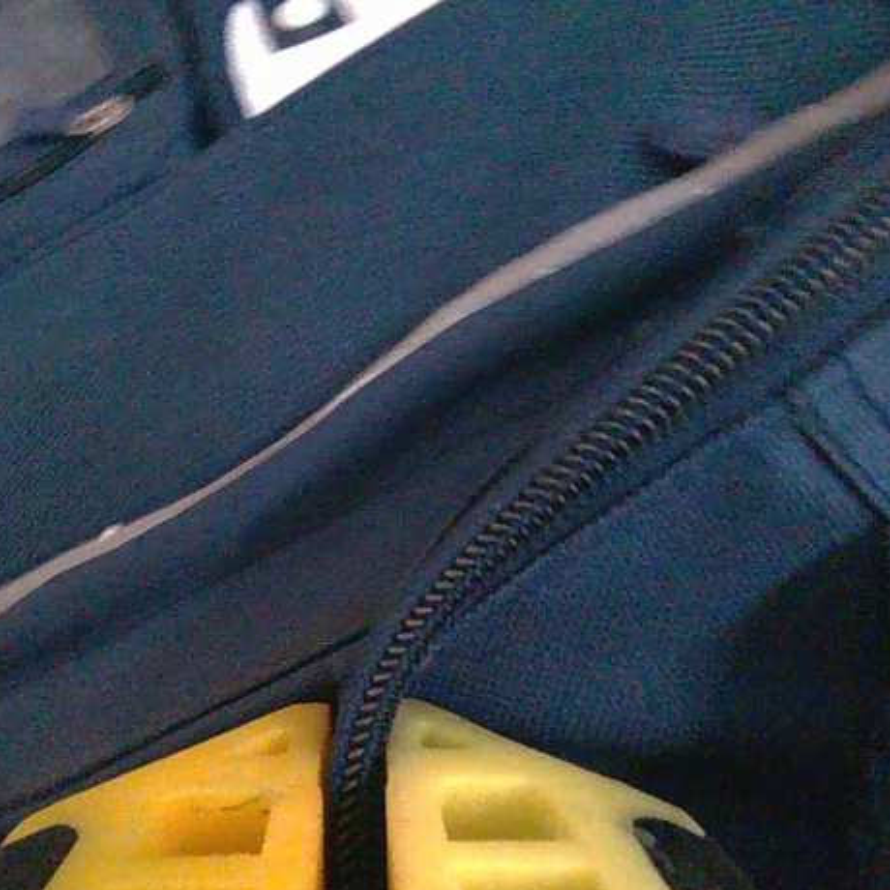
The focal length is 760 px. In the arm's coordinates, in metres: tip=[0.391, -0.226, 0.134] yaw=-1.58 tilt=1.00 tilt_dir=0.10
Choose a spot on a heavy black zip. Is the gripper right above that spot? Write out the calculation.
Heavy black zip: at (353, 846)
Going straight down, the gripper lands at: (353, 741)
Gap right in the picture ≈ 0.003 m
Gap up in the picture ≈ -0.013 m
Picture right, in the arm's axes = (cos(yaw), sin(yaw)) = (cos(-1.58), sin(-1.58)) = (-0.009, -1.000)
Picture up, in the arm's axes = (-sin(yaw), cos(yaw)) = (1.000, -0.009)
Move = gap right × picture right + gap up × picture up = 0.003 × (-0.009, -1.000) + (-0.013) × (1.000, -0.009) = (-0.013, -0.003) m
New position = tip + move = (0.391, -0.226) + (-0.013, -0.003) = (0.378, -0.229) m
Distance to move = √((-0.013)² + (-0.003)²) = 0.013 m
Lined up (within 0.02 m)? 0.013 < 0.02, so yes
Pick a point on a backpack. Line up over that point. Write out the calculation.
Backpack: at (209, 366)
Going straight down, the gripper lands at: (353, 741)
Gap right in the picture ≈ -0.036 m
Gap up in the picture ≈ 0.086 m
Picture right, in the arm's axes = (cos(yaw), sin(yaw)) = (cos(-1.58), sin(-1.58)) = (-0.009, -1.000)
Picture up, in the arm's axes = (-sin(yaw), cos(yaw)) = (1.000, -0.009)
Move = gap right × picture right + gap up × picture up = -0.036 × (-0.009, -1.000) + 0.086 × (1.000, -0.009) = (0.086, 0.035) m
New position = tip + move = (0.391, -0.226) + (0.086, 0.035) = (0.477, -0.191) m
Distance to move = √(0.086² + 0.035²) = 0.093 m
Lined up already (within 0.02 m)? 0.093 ≥ 0.02, so no
